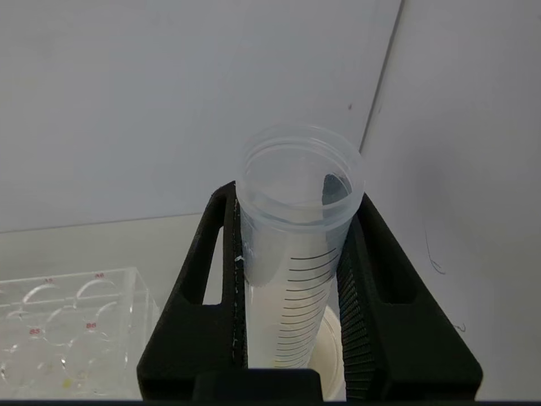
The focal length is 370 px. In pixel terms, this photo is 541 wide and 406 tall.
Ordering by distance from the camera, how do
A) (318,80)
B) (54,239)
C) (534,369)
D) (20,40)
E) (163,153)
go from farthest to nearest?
1. (54,239)
2. (163,153)
3. (318,80)
4. (20,40)
5. (534,369)

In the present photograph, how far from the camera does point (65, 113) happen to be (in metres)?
0.264

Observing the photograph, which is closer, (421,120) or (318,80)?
(421,120)

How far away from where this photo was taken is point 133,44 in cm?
23.4

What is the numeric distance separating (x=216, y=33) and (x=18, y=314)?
0.866 ft

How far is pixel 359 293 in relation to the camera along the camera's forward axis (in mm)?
119

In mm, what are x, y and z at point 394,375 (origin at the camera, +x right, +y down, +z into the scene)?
(30, 43, 91)

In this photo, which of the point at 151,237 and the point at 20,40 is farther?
the point at 151,237

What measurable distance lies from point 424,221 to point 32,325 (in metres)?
0.300

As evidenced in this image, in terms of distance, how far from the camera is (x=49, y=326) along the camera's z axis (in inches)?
10.82

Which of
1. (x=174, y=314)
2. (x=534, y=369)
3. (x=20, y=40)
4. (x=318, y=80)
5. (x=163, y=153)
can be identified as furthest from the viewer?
(x=163, y=153)

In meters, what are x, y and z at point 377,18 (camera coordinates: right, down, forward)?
(0.071, -0.123, 0.248)

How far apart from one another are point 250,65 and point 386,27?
96 millimetres

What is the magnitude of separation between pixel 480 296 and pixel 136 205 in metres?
0.294

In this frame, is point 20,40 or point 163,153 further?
point 163,153

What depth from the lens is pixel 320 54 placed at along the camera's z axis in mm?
261

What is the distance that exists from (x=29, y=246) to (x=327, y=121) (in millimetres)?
307

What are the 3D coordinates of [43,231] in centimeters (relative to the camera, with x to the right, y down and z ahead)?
(-23.0, 2.9, 36.0)

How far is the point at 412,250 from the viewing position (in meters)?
0.258

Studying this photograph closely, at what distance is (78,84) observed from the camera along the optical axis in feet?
0.815

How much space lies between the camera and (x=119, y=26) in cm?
22.5

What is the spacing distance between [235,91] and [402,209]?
14.9cm

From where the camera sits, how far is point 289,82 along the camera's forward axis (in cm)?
27.5
